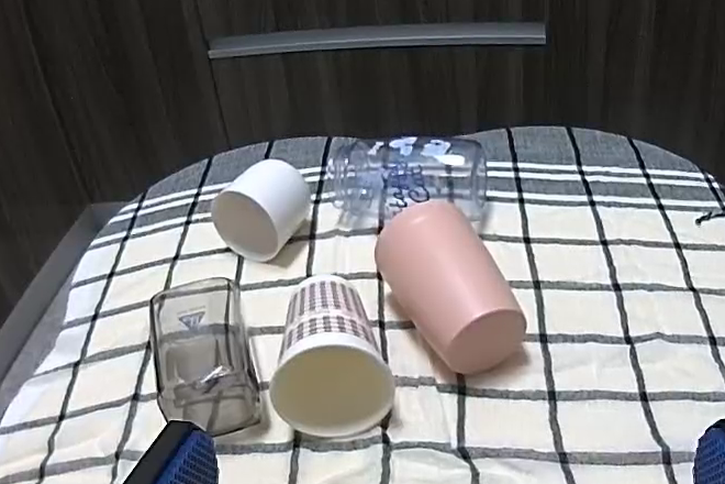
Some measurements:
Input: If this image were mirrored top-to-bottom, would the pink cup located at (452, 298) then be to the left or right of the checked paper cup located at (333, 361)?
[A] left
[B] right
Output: B
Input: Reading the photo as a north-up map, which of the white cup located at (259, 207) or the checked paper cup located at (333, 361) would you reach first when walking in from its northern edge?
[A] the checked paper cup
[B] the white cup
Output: B
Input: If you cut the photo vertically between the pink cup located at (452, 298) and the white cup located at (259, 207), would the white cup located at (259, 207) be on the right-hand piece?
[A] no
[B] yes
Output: A
